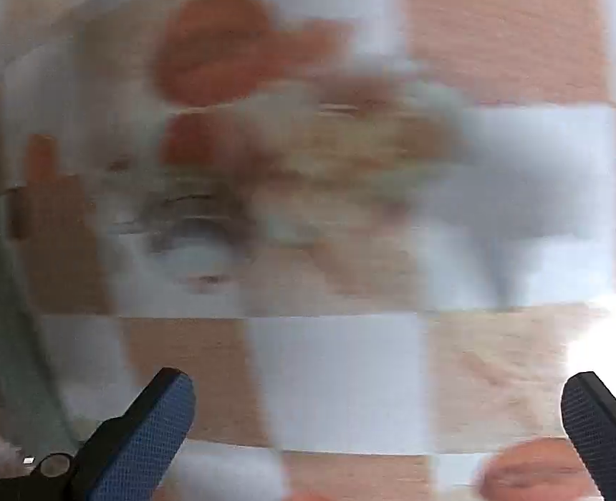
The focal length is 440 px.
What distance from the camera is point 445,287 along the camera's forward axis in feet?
0.557

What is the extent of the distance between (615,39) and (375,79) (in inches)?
3.71

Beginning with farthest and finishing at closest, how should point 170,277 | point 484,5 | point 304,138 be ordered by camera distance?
point 170,277
point 304,138
point 484,5

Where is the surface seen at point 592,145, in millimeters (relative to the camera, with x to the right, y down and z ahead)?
(104, -39, 136)

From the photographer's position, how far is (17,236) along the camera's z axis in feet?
0.780

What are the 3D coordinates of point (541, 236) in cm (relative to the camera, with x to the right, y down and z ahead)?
(8.8, -0.5, 15.2)

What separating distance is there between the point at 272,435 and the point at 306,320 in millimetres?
74

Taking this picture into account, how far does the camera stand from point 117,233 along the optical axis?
0.211 meters

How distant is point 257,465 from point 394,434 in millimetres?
84

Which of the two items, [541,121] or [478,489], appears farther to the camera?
[478,489]

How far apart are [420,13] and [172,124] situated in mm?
113

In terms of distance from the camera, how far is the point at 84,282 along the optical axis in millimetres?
229

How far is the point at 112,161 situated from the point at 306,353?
13.1 centimetres

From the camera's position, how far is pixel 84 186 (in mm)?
210

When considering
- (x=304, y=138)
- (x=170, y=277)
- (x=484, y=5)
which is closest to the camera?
(x=484, y=5)

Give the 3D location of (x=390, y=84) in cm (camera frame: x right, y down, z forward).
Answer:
(2.9, -6.1, 15.4)

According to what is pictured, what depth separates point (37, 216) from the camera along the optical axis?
0.228m

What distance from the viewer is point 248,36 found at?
0.165 metres

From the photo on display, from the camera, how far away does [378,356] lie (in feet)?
0.613

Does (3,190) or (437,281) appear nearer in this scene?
(437,281)

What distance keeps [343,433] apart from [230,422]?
62mm

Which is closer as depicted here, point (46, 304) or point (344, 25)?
point (344, 25)

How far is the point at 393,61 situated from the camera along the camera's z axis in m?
0.151
